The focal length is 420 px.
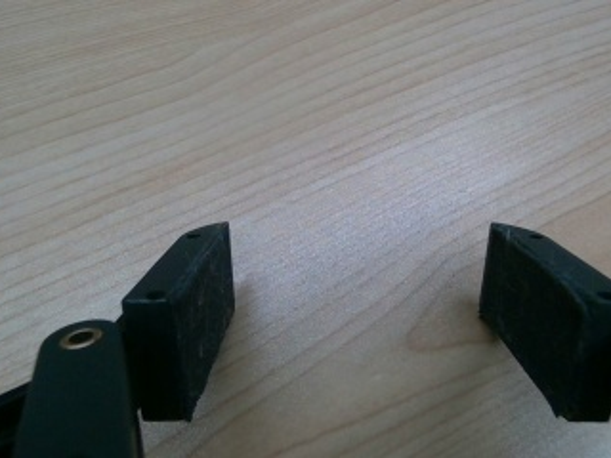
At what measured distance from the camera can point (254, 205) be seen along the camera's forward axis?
123 mm

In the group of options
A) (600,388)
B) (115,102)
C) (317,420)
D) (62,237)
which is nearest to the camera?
(600,388)

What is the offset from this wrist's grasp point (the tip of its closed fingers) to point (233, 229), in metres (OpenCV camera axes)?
(-0.033, -0.007, 0.006)

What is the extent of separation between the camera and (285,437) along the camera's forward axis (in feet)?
0.302

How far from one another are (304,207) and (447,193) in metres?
0.043

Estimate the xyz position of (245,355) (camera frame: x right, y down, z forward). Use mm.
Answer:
(-15, 31, 101)

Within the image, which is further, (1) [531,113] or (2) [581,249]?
(1) [531,113]

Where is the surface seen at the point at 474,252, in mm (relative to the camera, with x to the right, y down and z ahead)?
(47, 7, 113)

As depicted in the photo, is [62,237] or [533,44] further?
[533,44]

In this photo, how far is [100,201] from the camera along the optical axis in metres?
0.125

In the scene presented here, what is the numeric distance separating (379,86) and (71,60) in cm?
11.6

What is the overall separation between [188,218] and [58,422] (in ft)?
0.252

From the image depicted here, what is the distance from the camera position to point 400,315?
10.5 cm

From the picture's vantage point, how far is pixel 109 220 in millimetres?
122

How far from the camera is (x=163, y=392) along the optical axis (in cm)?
6.7

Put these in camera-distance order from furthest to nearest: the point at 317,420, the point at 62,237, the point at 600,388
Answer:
the point at 62,237 > the point at 317,420 > the point at 600,388

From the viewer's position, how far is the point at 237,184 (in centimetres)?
12.7

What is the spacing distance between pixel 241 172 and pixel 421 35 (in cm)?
9.3

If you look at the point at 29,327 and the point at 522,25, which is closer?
the point at 29,327

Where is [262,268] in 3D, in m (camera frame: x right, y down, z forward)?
(-0.012, 0.011, 0.113)

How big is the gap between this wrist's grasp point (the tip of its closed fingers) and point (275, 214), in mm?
26

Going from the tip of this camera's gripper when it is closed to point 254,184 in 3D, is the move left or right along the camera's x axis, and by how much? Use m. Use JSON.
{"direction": "left", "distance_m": 0.028}

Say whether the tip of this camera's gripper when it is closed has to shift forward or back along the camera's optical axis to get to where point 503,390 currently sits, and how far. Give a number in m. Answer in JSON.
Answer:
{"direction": "back", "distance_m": 0.018}

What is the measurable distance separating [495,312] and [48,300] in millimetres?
112

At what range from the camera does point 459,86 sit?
146 millimetres

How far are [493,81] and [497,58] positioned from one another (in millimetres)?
13

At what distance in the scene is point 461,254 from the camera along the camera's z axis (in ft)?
0.371
